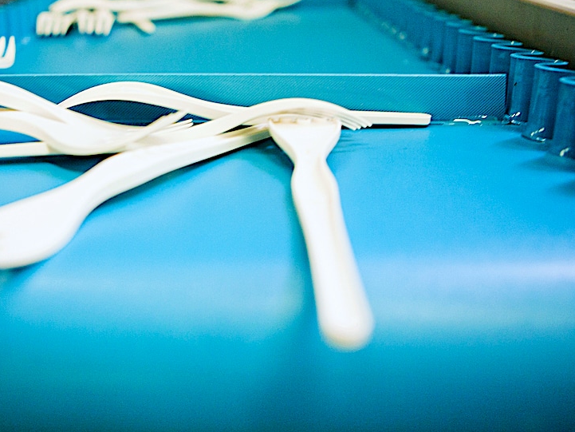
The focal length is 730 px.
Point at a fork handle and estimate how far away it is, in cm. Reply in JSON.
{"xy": [331, 256], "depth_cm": 22.1}
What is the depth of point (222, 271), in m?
0.242
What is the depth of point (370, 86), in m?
0.370
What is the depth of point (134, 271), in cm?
24.3
